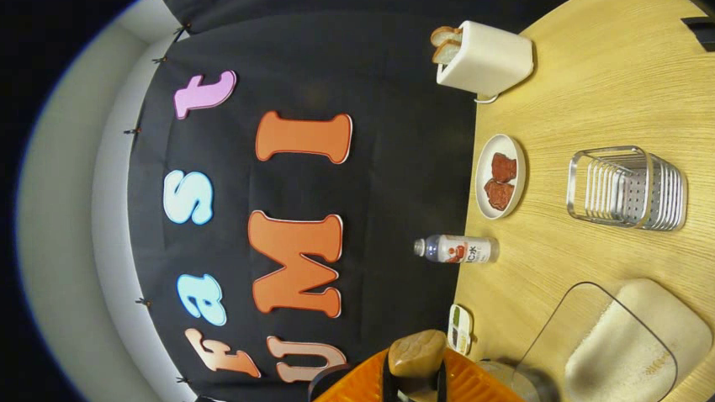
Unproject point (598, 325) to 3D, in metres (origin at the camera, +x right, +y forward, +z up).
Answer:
(0.291, 0.198, -0.170)

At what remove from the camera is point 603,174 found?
221mm

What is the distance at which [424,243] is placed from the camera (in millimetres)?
568

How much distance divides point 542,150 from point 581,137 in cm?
10.8

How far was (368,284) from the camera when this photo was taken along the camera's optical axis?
0.82 m

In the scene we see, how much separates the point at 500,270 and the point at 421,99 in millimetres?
606

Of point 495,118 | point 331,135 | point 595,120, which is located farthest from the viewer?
point 331,135

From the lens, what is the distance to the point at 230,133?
2.638 feet

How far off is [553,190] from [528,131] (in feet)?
0.54

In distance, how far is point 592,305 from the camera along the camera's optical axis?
23.3 centimetres

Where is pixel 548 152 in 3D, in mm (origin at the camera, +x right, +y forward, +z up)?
(334, 392, 111)

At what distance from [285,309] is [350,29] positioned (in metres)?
1.08

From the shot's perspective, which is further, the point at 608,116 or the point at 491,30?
the point at 491,30

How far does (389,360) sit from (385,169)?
719mm

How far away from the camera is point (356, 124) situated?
789 mm

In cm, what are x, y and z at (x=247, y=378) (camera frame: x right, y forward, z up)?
(-54.2, 87.5, -83.6)

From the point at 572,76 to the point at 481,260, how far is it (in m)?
0.47

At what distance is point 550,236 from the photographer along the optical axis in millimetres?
370

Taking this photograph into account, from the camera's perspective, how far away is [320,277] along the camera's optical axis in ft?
2.67

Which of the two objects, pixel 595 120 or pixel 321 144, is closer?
pixel 595 120

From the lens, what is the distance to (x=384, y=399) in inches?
3.11

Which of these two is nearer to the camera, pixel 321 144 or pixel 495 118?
pixel 495 118

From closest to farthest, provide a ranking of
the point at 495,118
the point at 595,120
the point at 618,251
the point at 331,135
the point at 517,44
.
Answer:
the point at 618,251
the point at 595,120
the point at 517,44
the point at 495,118
the point at 331,135
